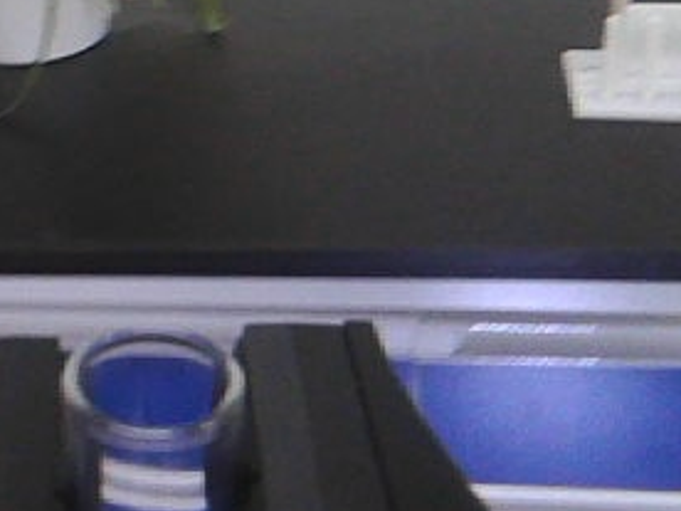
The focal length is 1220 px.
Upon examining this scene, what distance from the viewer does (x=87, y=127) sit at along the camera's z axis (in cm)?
89.9

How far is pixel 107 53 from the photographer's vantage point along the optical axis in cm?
101.8

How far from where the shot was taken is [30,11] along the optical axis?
96.8 centimetres

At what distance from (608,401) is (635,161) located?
0.159m

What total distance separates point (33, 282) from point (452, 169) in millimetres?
292

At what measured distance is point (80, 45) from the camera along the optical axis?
3.337ft

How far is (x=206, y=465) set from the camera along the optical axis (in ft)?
0.347

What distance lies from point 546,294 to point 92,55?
44.7cm

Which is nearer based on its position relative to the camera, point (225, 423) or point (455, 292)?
point (225, 423)

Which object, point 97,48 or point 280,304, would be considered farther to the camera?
point 97,48

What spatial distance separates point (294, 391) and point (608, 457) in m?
0.801

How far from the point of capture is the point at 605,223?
2.587ft

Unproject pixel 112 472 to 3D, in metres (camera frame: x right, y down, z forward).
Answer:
(-0.019, 0.018, 0.103)

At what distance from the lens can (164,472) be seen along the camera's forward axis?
10.5cm

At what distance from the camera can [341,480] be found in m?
0.096

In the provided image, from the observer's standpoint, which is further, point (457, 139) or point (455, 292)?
point (457, 139)

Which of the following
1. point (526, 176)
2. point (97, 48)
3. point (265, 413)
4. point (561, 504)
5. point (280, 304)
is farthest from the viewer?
point (97, 48)

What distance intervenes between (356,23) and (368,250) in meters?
0.365

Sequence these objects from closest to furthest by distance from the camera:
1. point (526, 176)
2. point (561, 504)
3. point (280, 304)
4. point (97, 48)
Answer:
point (280, 304) < point (526, 176) < point (561, 504) < point (97, 48)

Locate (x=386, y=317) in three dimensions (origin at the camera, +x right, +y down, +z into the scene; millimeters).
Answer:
(28, 39, 798)

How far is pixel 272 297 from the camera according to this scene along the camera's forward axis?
30.74 inches

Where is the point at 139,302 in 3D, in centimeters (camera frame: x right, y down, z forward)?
(-12.9, 3.2, 78.6)

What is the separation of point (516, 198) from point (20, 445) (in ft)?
2.401
